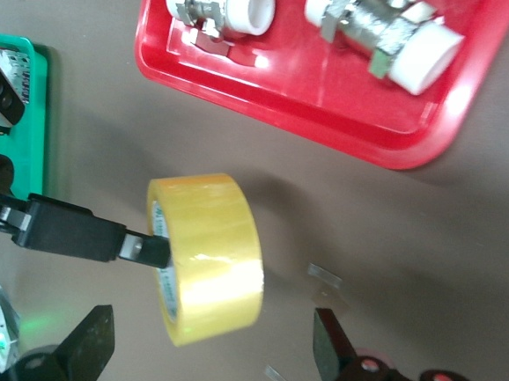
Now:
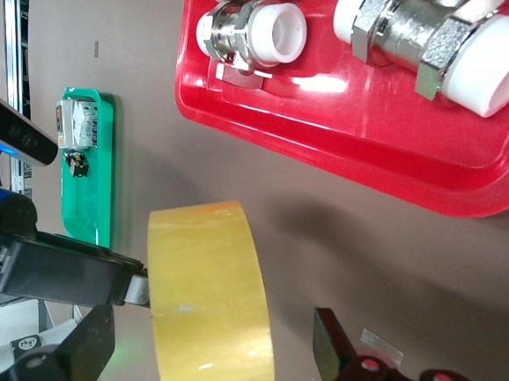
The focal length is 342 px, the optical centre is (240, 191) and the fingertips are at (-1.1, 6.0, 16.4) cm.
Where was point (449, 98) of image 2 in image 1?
[391, 79]
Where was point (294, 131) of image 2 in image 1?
[258, 97]
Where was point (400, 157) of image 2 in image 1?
[349, 123]
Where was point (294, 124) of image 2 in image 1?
[258, 90]
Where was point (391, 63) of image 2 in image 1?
[347, 47]
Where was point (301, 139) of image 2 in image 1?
[265, 104]
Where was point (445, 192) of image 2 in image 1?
[382, 150]
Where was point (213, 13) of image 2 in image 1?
out of view
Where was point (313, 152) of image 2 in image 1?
[275, 115]
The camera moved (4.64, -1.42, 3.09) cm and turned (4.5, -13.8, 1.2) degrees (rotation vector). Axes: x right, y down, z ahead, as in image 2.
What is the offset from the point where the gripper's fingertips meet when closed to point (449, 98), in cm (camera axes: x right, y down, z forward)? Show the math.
Same point in image 1: (391, 79)
Lens distortion: small
With the camera's turn undone = (391, 79) rotated by (-4.5, 13.8, -1.2) degrees = (495, 89)
Disparity in x = 495 - 449 = 46 px
Pixels from centre = 495 - 240 = 255 px
Depth = (focal length * move right - pixels from centre * move ahead) / disparity = (342 * 4.64 - 255 * 3.09) / 46 = (1586.88 - 787.95) / 46 = 798.93 / 46 = 17.4 cm
Right of the camera ~ 10.8 cm
Down from the camera ~ -4.8 cm
From the fingertips = (right, down, depth) - fingertips = (10.8, -4.8, 17.4) - (-1.1, 6.0, 16.4) = (11.9, -10.8, 1.0) cm
Between the fingers? no
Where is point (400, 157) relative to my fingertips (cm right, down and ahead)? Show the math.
Same point in image 1: (349, 123)
Lens distortion: small
With the camera's turn undone = (349, 123) rotated by (-4.5, 13.8, -1.2) degrees = (446, 141)
Disparity in x = 446 - 400 = 46 px
Pixels from centre = 446 - 240 = 206 px
Depth = (focal length * move right - pixels from centre * move ahead) / disparity = (342 * 4.64 - 206 * 3.09) / 46 = (1586.88 - 636.54) / 46 = 950.34 / 46 = 20.7 cm
Right of the camera = (x - centre x) * depth / focal length = (400 - 240) * 20.7 / 342 = 9.7 cm
Down from the camera = (y - centre y) * depth / focal length = (157 - 191) * 20.7 / 342 = -2.1 cm
From the fingertips = (right, down, depth) - fingertips = (9.7, -2.1, 20.7) - (-1.1, 6.0, 16.4) = (10.8, -8.1, 4.3) cm
Between the fingers? no
